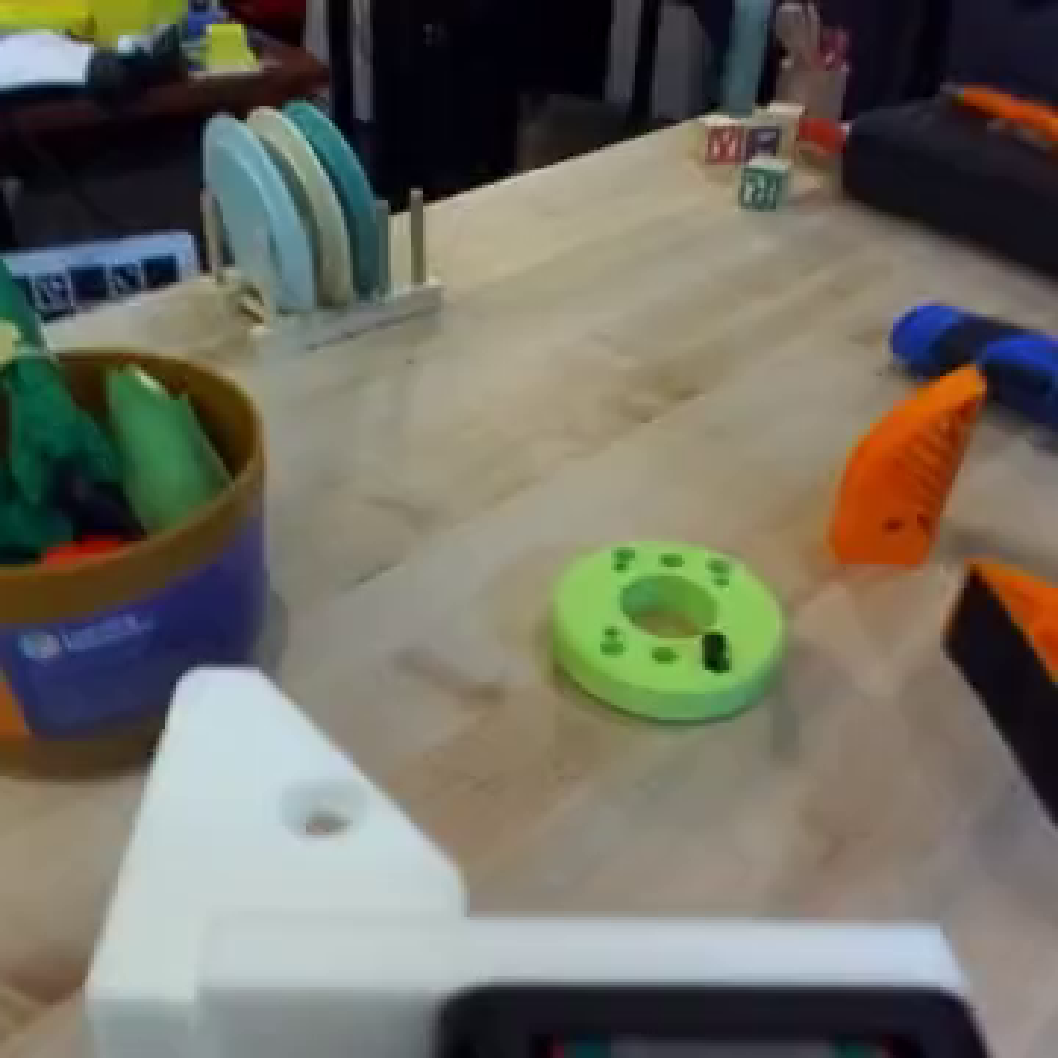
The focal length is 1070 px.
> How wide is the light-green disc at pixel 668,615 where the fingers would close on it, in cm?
8.6 cm.
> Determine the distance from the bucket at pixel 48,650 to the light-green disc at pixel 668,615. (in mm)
233 mm.
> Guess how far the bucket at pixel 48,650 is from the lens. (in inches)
12.5 in.
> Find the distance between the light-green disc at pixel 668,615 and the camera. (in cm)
42.8 cm.
